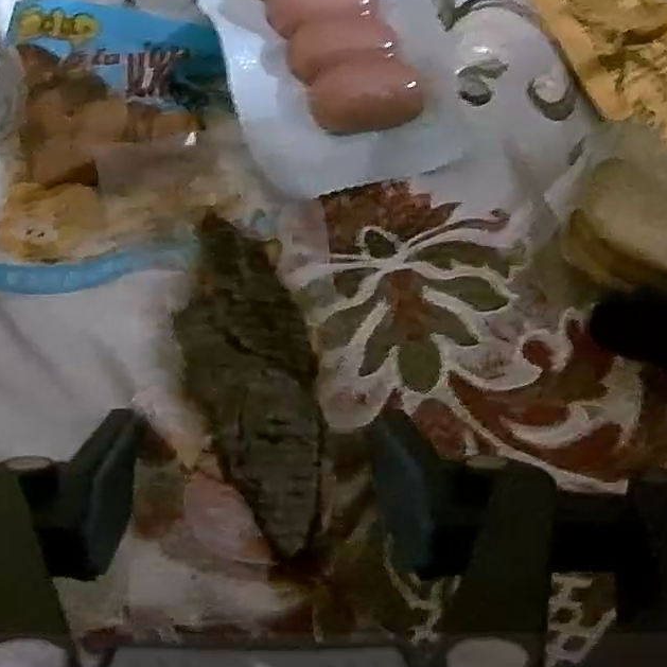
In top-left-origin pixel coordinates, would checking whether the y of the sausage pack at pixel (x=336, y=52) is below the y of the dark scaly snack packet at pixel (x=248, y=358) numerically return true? yes
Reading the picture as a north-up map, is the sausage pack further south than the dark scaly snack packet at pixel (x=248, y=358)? no
